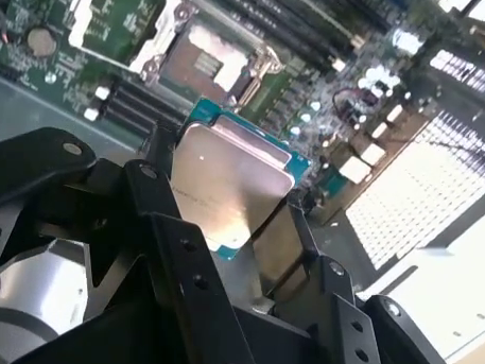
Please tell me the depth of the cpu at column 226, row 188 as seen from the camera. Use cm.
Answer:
13.6 cm from the camera.
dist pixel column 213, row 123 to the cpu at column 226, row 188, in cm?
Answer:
Around 2.1 cm.
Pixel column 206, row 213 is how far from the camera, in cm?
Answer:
It's 14.8 cm away.
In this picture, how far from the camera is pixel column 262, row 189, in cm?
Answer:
13.7 cm.
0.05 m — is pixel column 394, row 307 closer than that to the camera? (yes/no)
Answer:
No.
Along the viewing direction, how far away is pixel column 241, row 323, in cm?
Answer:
8.3 cm from the camera.
